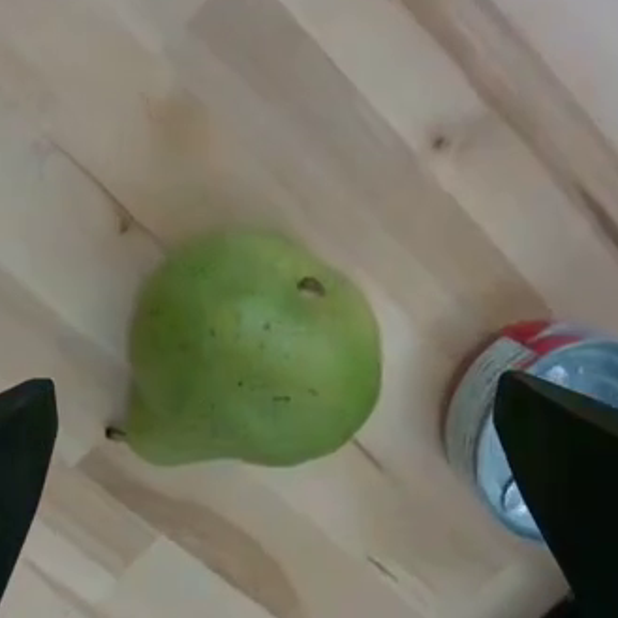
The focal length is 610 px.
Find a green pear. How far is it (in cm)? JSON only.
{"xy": [252, 354], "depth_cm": 17.1}
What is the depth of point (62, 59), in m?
0.20
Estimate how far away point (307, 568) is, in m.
0.27
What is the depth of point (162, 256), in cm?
22.5
